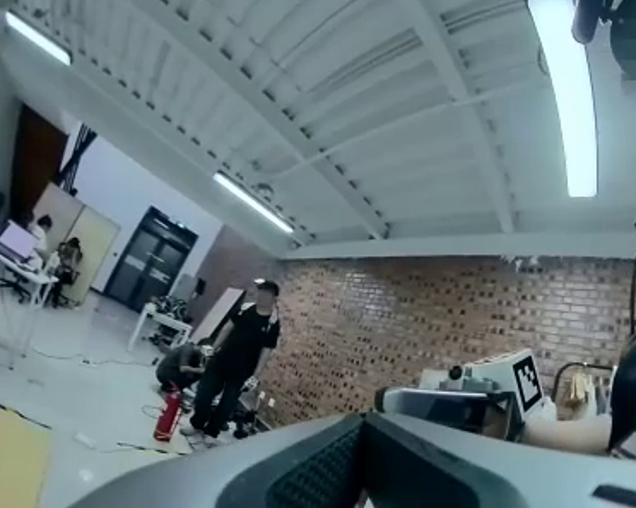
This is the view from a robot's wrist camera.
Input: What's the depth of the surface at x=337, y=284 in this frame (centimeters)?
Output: ~322.4 centimeters
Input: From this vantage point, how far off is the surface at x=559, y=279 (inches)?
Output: ~56.9 inches
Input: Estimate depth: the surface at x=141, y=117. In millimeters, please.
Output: ~2789 millimeters
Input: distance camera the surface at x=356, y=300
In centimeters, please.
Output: ~285.6 centimeters
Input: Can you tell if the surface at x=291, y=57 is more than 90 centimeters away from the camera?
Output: yep
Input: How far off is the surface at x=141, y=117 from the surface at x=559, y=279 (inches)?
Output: ~181.4 inches
